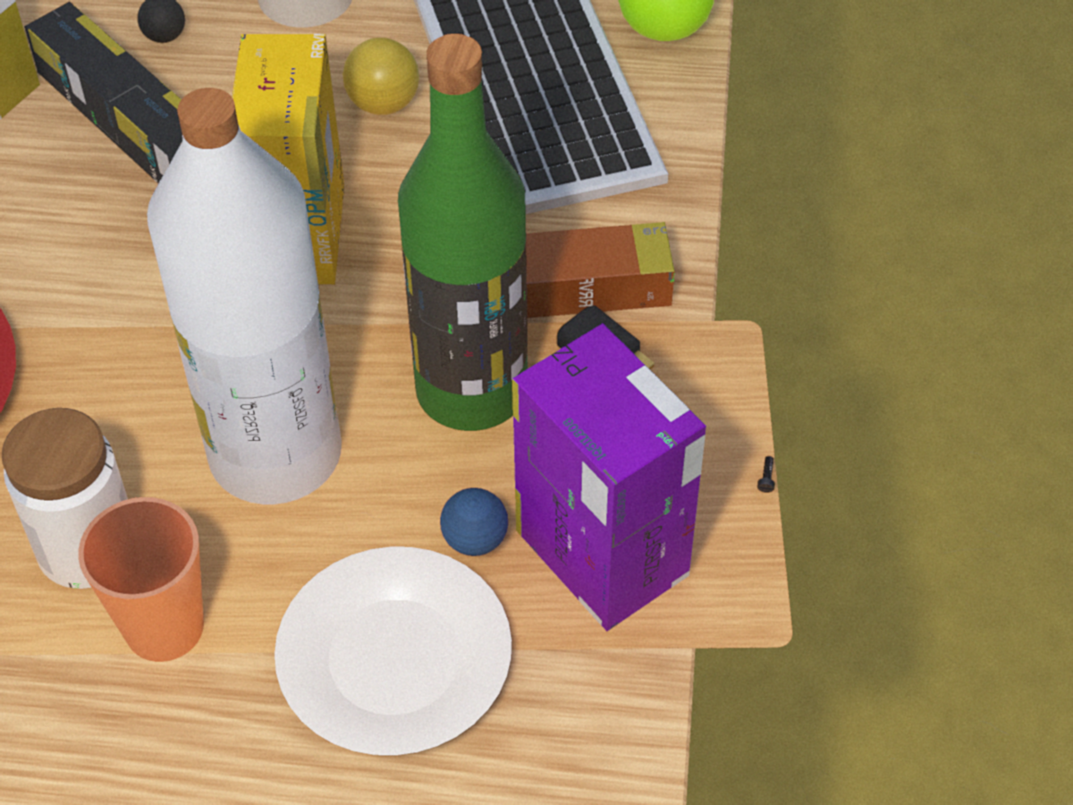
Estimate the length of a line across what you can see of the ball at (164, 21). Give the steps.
Actual span ≈ 3.5 cm
Endpoints: (138, 21), (184, 21)
Span in the image = 184 - 138 = 46 px
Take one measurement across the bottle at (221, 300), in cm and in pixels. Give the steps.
Actual span ≈ 8.6 cm
Endpoints: (170, 313), (316, 277)
Span in the image = √((316 - 170)² + (313 - 277)²) = 150 px
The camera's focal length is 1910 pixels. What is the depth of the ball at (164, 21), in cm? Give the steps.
Depth = focal length × actual span / span in the image = 1910 × 3.5 / 46 = 145.3 cm
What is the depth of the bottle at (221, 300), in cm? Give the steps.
Depth = focal length × actual span / span in the image = 1910 × 8.6 / 150 = 109.5 cm
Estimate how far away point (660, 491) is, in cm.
108.1
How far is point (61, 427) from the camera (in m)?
1.122
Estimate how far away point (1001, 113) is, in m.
2.566
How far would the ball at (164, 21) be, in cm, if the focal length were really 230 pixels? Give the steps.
Depth = focal length × actual span / span in the image = 230 × 3.5 / 46 = 17.5 cm
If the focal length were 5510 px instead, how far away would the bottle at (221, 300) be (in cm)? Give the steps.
Depth = focal length × actual span / span in the image = 5510 × 8.6 / 150 = 315.9 cm
